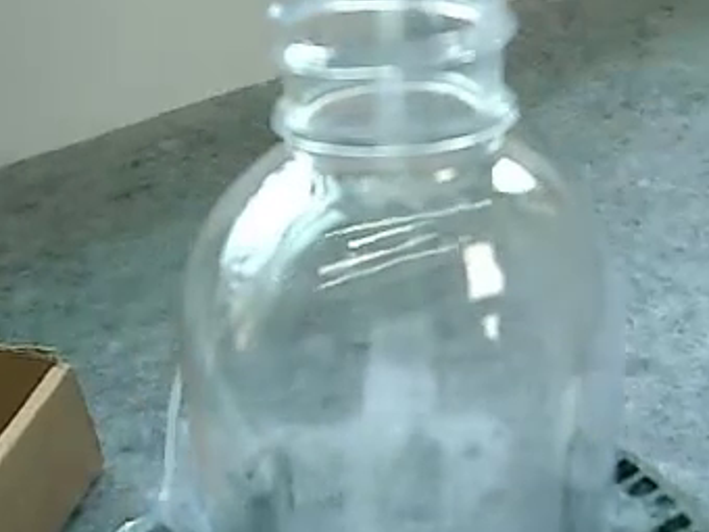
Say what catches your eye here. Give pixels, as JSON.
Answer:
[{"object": "clear open-necked bottle", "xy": [403, 380]}]

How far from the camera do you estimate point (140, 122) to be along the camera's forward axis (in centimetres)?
50.3

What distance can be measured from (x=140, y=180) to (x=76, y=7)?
3.48 inches

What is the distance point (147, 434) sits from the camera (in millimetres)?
308

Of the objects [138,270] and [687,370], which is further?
[138,270]

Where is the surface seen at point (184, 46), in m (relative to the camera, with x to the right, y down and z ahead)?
(-0.087, -0.112, 0.489)

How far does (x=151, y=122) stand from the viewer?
1.645ft

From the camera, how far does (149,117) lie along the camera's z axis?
1.653ft

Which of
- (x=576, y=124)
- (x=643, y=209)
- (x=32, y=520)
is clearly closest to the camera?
(x=32, y=520)

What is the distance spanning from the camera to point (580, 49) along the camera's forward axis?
19.60 inches

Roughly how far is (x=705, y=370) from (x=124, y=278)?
0.223 meters

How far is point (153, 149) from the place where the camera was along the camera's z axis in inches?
18.56

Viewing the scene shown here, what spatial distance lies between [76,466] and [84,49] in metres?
0.253

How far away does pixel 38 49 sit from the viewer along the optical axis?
18.00 inches

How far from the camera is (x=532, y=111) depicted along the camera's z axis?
457mm

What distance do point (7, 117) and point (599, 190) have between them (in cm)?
28.6

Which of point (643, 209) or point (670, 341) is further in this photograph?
point (643, 209)

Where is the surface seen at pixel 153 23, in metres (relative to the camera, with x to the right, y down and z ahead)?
(-0.100, -0.120, 0.475)
